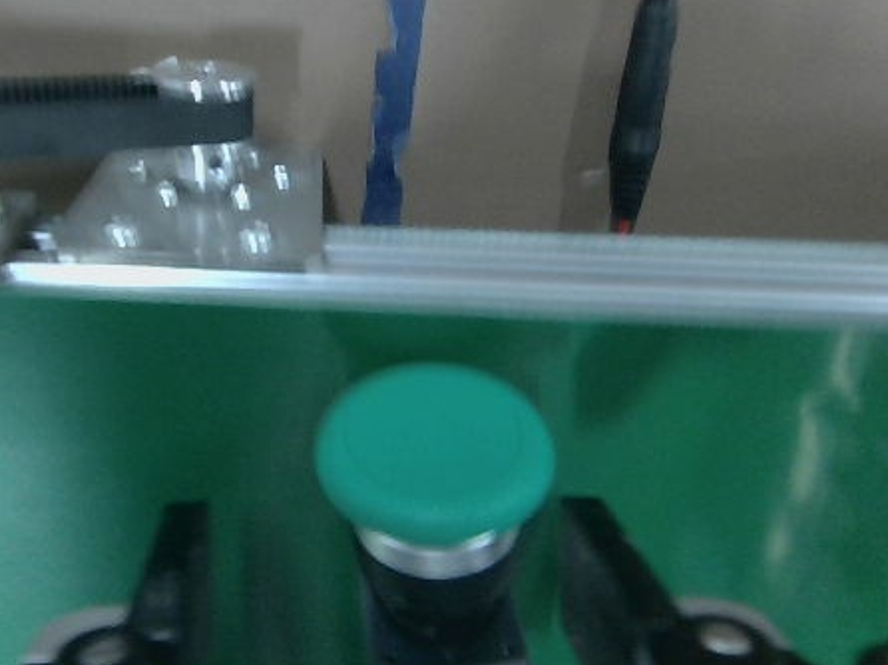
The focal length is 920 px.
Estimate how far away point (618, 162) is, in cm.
23.9
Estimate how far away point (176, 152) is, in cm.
19.7
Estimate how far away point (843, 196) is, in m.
0.248
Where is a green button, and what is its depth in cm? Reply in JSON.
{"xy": [433, 452], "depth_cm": 16.2}
